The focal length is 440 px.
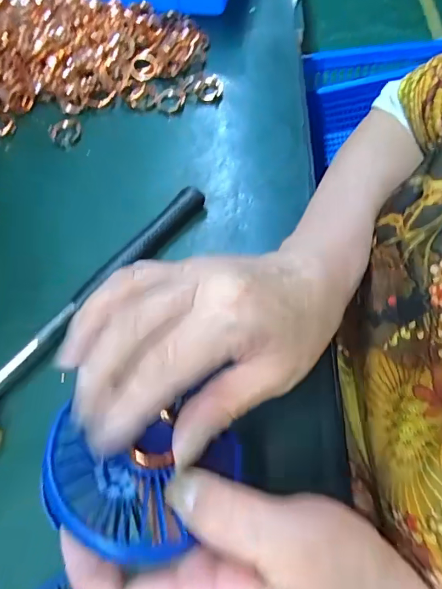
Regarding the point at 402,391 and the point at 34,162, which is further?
the point at 34,162

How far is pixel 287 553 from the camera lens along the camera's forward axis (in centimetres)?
17.1

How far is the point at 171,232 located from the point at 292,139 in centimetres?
15.2

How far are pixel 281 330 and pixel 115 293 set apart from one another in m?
0.077

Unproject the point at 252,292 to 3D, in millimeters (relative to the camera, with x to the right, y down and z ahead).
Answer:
(14, -3, 190)

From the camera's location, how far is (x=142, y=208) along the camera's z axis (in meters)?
0.378

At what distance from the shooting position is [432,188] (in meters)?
0.222

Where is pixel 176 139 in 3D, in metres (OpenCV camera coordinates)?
(-0.042, -0.151, 0.409)

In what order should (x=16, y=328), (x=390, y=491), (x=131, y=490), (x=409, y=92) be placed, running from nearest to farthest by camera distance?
(x=131, y=490), (x=390, y=491), (x=409, y=92), (x=16, y=328)

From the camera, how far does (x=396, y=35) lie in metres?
1.607

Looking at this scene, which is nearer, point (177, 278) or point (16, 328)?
point (177, 278)

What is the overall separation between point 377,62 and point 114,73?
76.7 centimetres

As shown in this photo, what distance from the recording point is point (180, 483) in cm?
19.7

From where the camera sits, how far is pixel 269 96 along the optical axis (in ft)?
1.387

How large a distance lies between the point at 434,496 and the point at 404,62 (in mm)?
1047

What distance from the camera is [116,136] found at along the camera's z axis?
41.1 cm

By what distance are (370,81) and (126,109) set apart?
0.627 metres

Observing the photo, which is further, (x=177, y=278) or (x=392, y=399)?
(x=392, y=399)

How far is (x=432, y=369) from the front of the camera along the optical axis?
0.210 meters

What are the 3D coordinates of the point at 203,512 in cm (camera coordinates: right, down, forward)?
(-0.6, 8.0, 17.9)

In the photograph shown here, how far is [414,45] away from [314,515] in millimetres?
1078

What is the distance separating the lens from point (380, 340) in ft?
0.804

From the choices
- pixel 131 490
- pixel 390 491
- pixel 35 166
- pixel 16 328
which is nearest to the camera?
pixel 131 490
